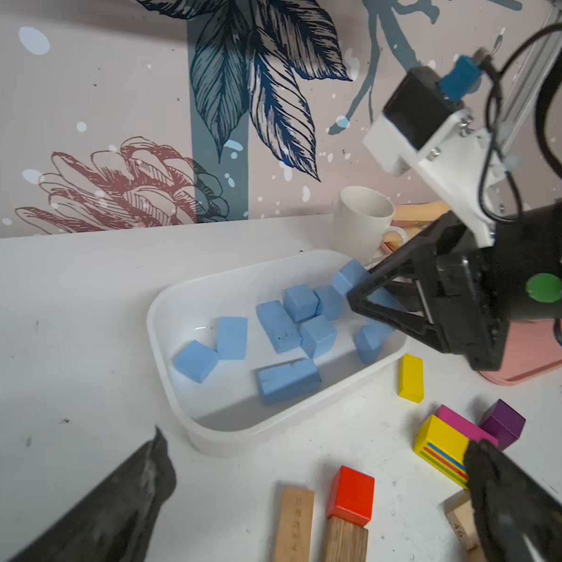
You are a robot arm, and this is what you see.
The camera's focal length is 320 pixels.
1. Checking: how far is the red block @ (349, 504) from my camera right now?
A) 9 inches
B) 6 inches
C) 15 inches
A) 9 inches
